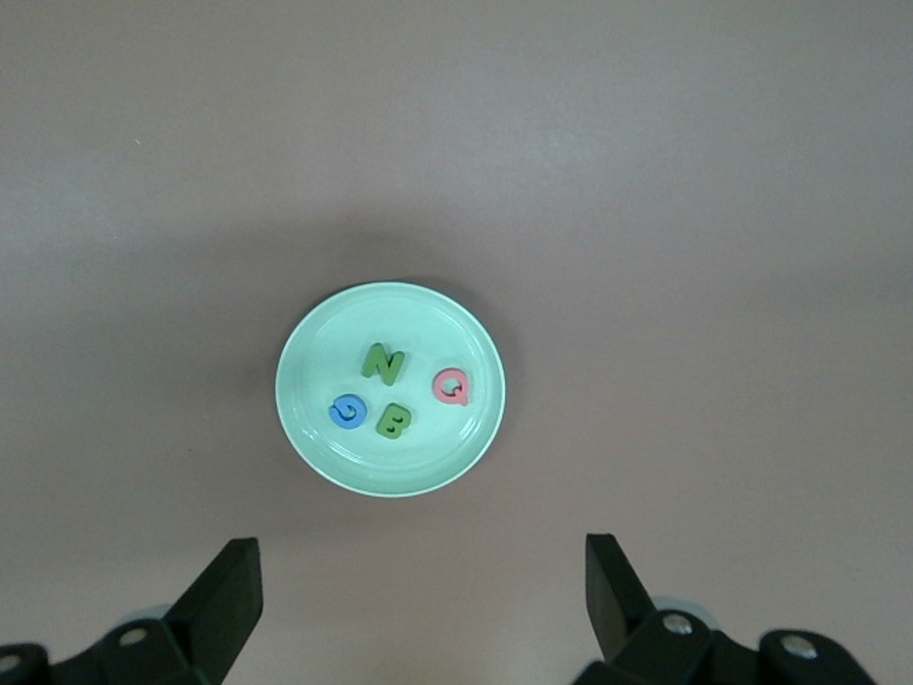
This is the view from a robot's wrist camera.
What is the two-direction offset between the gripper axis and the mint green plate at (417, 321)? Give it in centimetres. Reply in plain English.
Needs 2.3 centimeters to the left and 4.2 centimeters up to point at the mint green plate.
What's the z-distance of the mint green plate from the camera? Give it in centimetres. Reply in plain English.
It's roughly 48.4 centimeters from the lens.
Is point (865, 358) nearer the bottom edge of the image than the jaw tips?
No.
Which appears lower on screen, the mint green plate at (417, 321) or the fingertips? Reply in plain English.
The fingertips are lower in the 2D image.
